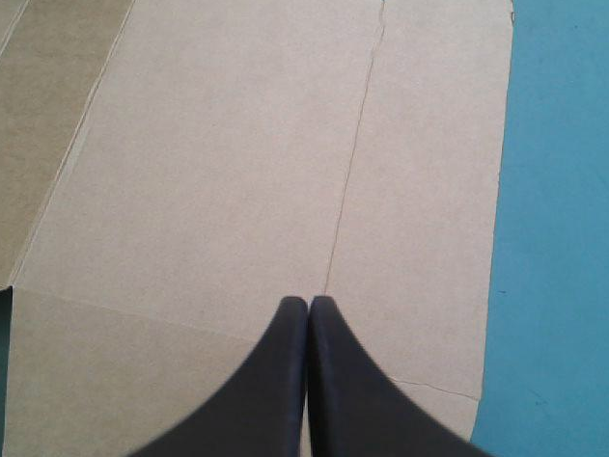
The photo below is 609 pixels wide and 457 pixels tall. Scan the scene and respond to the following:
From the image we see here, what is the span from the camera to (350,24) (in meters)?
0.36

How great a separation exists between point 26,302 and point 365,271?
21.0 centimetres

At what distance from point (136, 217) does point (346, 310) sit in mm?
149

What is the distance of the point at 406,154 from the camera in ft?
1.08

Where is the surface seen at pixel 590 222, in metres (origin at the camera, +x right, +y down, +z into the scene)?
(0.185, -0.004, 0.313)

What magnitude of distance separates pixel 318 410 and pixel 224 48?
0.32 metres

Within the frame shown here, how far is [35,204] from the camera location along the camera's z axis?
1.026ft

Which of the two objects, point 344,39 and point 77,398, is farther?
point 344,39

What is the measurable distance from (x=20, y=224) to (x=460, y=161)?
0.29 metres

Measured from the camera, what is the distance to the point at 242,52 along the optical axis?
354 millimetres

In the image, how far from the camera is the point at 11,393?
0.927 feet

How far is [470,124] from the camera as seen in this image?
334mm

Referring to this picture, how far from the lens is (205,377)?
0.937 ft

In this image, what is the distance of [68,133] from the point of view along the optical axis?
327mm

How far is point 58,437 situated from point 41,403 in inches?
0.85

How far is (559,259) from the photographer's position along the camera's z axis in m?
0.30

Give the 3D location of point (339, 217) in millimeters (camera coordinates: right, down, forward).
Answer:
(23, -7, 315)

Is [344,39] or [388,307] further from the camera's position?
[344,39]

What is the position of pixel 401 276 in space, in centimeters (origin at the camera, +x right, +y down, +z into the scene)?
(6.1, 3.0, 30.3)

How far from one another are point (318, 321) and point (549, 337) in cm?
24.0
